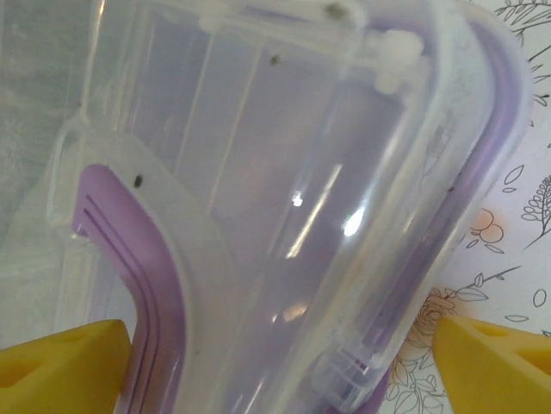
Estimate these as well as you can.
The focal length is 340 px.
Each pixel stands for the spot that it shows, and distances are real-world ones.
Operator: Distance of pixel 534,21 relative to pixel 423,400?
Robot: 17.2 centimetres
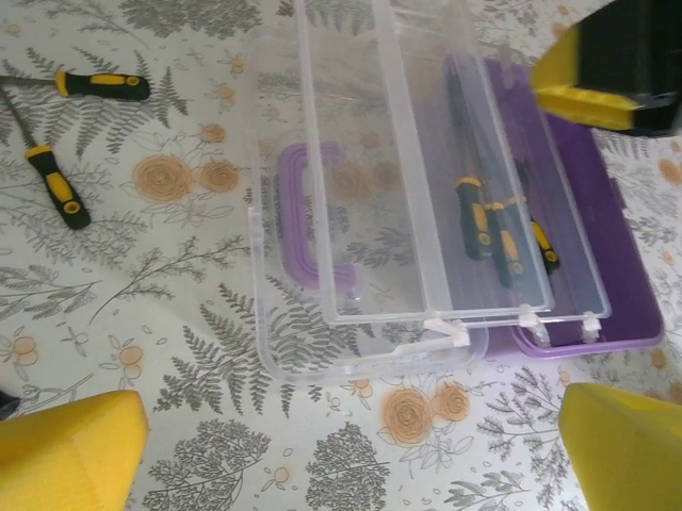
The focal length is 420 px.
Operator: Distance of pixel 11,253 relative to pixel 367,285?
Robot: 23.9 centimetres
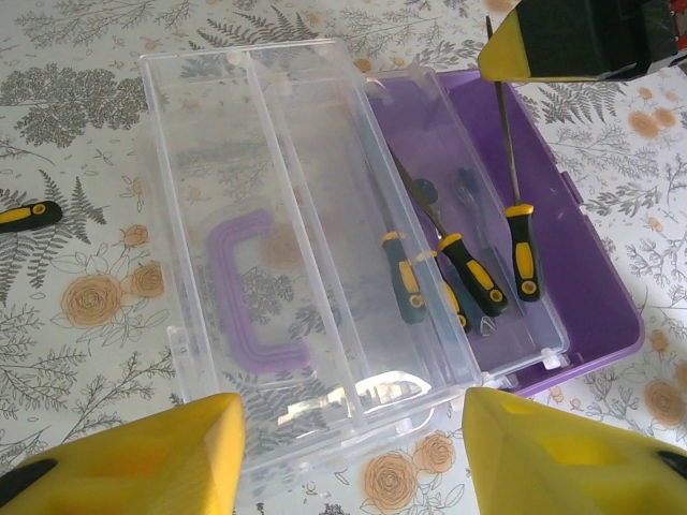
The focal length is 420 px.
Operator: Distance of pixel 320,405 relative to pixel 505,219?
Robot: 18.7 centimetres
